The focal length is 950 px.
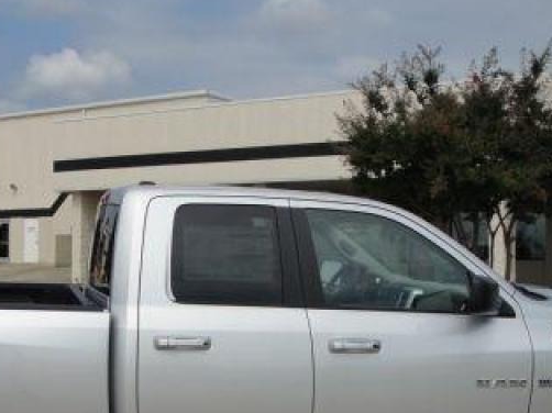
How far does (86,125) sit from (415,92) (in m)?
25.7

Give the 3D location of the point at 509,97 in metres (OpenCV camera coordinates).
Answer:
(3.80, -1.77, 16.46)

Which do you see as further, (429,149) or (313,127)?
(313,127)

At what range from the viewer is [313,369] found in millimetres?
4511

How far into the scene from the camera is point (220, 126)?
36029mm

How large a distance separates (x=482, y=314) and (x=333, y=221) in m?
0.86

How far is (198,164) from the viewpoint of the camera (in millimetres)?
36565

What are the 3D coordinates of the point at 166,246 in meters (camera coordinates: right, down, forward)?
(-0.53, 0.19, 4.58)

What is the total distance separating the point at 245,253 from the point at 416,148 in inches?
469

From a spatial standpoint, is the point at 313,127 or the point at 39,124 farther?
the point at 39,124

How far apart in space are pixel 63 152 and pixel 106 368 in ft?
125

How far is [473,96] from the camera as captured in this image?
16.4 meters

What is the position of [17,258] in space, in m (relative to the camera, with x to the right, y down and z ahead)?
(-13.40, 2.65, 48.44)

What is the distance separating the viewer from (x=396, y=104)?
668 inches

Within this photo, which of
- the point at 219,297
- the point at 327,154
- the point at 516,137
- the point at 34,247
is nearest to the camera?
the point at 219,297

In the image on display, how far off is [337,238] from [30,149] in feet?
149

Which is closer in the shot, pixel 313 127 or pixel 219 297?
pixel 219 297

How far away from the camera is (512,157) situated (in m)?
16.3

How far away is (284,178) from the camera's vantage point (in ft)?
111

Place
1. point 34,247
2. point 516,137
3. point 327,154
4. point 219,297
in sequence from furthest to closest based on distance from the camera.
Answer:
1. point 34,247
2. point 327,154
3. point 516,137
4. point 219,297

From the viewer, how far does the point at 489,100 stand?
16373 mm

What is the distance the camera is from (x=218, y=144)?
36150mm

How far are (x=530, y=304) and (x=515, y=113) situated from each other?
38.6ft
